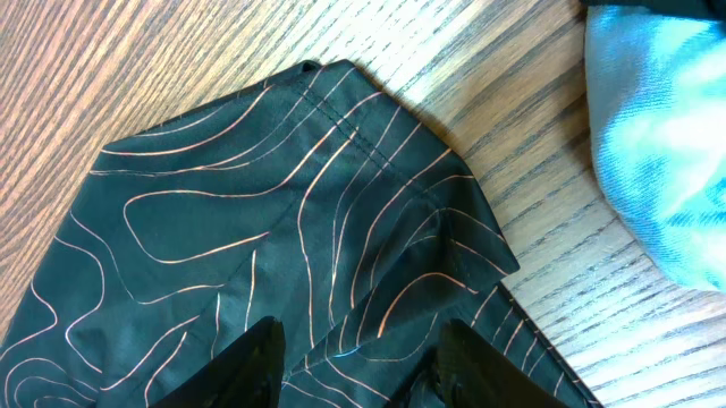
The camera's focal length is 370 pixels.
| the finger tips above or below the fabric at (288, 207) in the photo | Below |
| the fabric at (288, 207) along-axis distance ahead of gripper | 6 centimetres |
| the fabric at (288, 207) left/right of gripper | Left |
